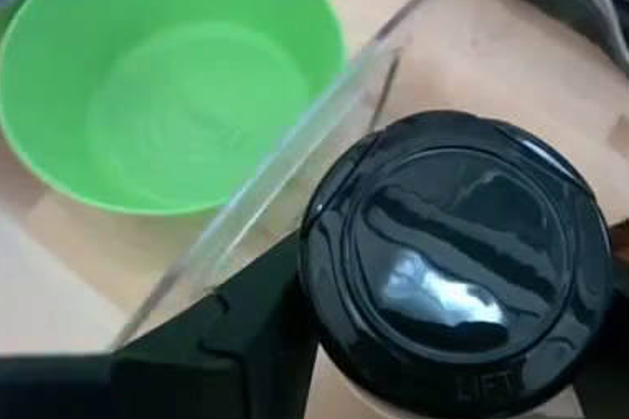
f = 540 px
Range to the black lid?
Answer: ~7.5 cm
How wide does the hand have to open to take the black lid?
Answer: ~4.3 cm
